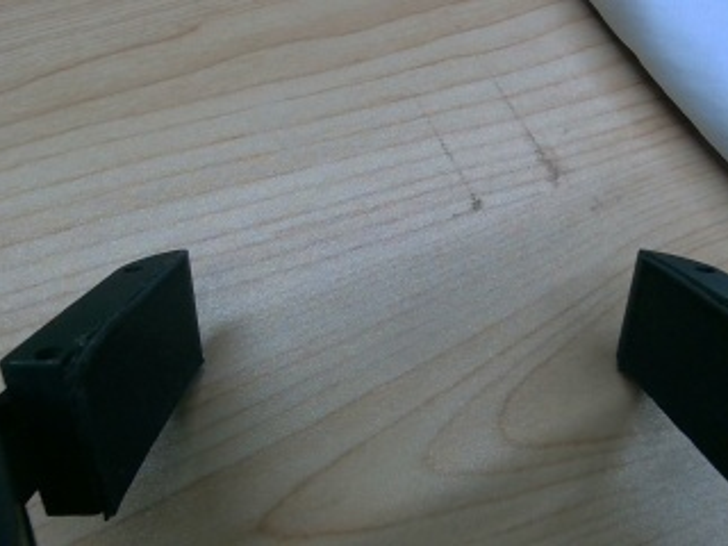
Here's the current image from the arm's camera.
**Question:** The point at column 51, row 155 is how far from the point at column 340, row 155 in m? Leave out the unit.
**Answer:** 0.071

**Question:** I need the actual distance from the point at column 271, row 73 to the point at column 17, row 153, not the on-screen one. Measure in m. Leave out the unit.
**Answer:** 0.066

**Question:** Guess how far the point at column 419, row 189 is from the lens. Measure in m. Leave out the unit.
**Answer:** 0.117

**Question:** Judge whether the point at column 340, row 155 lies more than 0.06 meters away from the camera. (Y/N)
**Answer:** Y.

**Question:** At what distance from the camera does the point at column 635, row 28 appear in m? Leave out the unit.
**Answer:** 0.124

